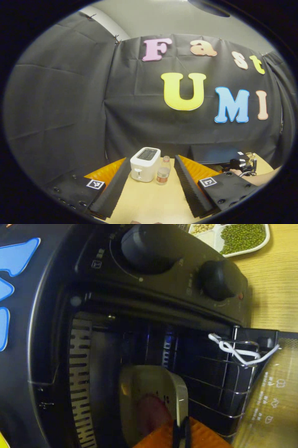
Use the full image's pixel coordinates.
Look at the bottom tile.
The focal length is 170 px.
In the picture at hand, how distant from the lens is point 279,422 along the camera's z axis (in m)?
0.108

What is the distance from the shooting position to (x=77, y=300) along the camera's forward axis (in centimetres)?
7.5

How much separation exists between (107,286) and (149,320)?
0.131 feet

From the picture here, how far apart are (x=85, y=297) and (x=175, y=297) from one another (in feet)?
0.175

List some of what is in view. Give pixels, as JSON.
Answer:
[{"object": "open oven", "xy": [136, 320]}, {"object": "food dish", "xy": [151, 404]}]

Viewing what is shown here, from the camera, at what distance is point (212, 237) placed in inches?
8.08

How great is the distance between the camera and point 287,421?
0.331ft

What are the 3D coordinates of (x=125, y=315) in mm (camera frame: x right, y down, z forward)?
(-14, -13, 95)

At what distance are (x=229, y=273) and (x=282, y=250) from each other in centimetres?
12.7

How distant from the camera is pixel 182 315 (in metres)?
0.112

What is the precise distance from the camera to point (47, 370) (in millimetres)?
65

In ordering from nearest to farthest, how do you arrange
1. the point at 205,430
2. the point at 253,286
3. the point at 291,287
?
the point at 205,430
the point at 291,287
the point at 253,286

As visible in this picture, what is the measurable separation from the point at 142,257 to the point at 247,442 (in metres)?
0.239

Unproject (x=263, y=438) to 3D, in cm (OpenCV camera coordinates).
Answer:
(13.0, 13.4, 11.8)

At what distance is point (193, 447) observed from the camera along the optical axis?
0.251 ft

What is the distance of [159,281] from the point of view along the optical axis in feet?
0.298

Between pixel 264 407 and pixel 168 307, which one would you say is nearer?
pixel 168 307

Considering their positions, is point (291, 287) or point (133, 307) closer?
point (133, 307)
